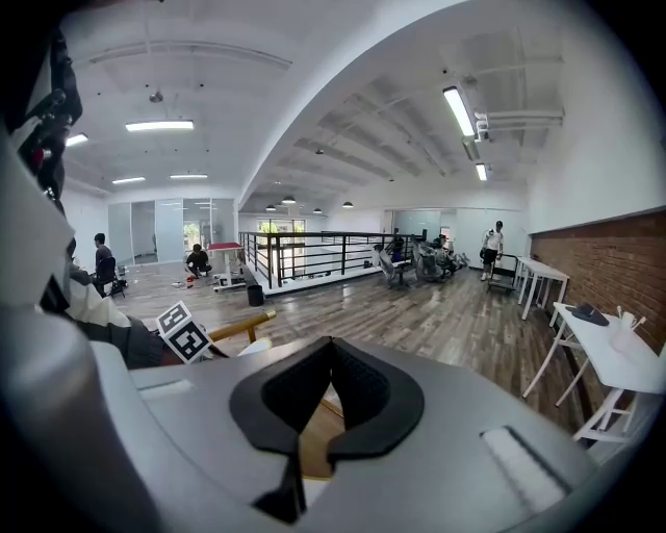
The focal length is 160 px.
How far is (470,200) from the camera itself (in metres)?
3.942

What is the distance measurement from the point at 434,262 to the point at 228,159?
268.51 inches

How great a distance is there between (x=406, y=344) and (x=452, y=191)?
17.995 ft

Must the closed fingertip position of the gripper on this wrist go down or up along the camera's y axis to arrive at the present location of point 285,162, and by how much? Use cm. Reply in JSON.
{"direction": "up", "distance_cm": 317.4}

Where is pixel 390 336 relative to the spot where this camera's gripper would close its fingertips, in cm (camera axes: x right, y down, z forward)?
(61.1, 75.0, 139.9)

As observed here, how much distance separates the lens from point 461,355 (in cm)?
110.7

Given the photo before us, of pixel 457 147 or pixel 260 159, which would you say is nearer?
pixel 260 159

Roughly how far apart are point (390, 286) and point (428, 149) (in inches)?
150.38

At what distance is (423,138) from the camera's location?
2927 millimetres

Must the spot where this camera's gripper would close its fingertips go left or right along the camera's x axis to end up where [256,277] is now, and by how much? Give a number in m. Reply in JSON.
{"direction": "left", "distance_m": 1.545}

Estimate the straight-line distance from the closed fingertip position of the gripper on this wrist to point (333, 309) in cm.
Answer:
207.5

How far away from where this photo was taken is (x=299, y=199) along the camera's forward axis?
5.526 m

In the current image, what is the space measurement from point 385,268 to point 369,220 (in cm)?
331.4

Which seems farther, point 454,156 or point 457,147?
point 454,156

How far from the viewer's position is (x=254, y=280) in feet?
9.764

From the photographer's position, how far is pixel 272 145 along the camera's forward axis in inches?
68.41

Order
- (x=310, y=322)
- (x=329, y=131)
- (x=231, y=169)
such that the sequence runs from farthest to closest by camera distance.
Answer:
(x=231, y=169) → (x=329, y=131) → (x=310, y=322)

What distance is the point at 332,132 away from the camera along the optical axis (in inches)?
126.71

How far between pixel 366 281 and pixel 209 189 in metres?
6.131

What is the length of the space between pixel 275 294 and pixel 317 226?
3.799 metres

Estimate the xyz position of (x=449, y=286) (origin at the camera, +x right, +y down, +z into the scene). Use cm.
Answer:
(248.3, 56.7, 291.2)

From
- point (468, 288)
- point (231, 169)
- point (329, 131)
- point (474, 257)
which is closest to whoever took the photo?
point (468, 288)

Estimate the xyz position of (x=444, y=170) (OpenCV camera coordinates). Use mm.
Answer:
(3884, -3143, 4360)

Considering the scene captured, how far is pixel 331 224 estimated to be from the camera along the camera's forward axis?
223.42 inches

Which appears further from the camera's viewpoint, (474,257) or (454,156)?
(474,257)

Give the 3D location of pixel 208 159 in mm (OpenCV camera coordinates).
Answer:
(-4249, -3434, 3977)

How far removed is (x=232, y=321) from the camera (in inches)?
64.46
